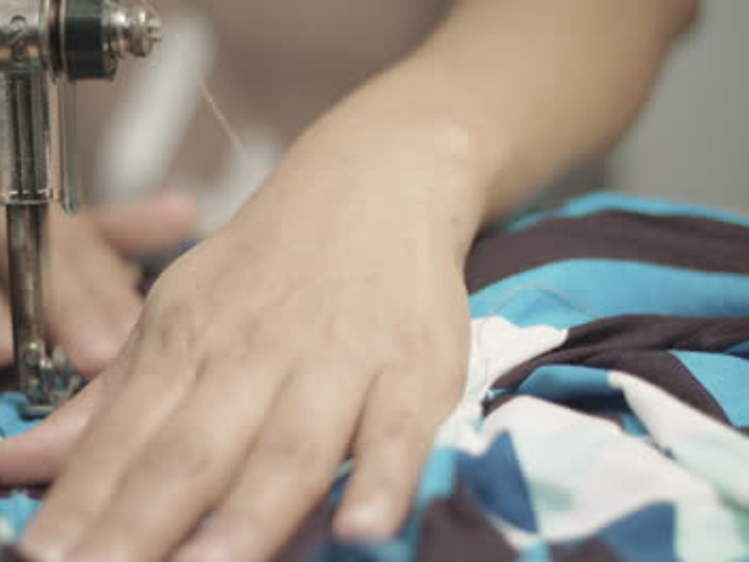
Prompt: Can you tell whether the presser foot is broader than 2.9 centimeters? Write 1 for yes and 0 for no.
Response: 0

